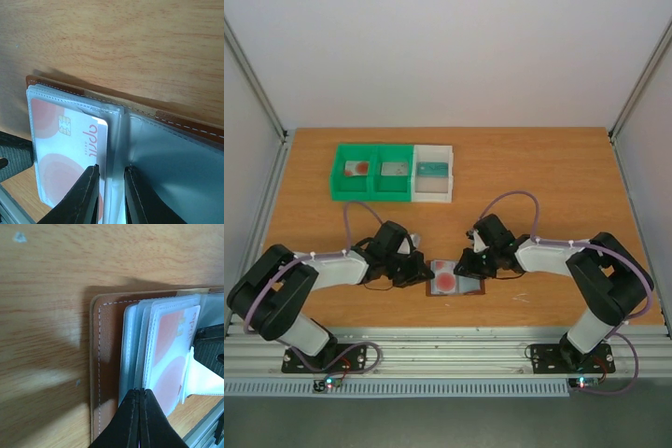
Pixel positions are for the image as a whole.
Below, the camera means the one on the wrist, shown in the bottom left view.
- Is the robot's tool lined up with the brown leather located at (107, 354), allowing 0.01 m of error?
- No.
